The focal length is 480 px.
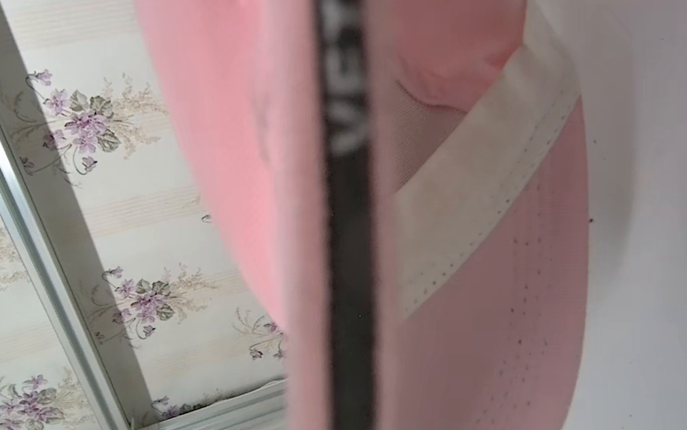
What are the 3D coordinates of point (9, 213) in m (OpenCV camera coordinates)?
(-0.343, -0.002, 0.481)

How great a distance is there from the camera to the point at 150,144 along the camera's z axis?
549mm

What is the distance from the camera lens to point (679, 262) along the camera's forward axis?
7.70 inches

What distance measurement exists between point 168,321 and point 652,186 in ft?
1.983

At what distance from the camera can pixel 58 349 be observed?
0.618 m

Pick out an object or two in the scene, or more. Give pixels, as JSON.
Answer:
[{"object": "white band", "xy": [486, 168]}]

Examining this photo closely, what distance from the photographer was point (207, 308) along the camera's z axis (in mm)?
667

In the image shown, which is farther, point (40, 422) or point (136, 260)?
point (40, 422)

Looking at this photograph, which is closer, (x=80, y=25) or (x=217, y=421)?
(x=80, y=25)

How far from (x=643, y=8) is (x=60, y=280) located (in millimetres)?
570

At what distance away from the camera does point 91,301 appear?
1.999ft

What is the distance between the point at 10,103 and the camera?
1.601 ft

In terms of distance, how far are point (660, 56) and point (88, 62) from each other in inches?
19.91

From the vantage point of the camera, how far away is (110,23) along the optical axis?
19.08 inches

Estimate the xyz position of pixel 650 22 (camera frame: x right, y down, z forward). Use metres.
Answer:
(0.114, -0.067, 0.182)

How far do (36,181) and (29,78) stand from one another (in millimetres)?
108

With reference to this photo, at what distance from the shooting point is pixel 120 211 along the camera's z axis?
57.1cm

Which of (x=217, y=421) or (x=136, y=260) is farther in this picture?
(x=217, y=421)
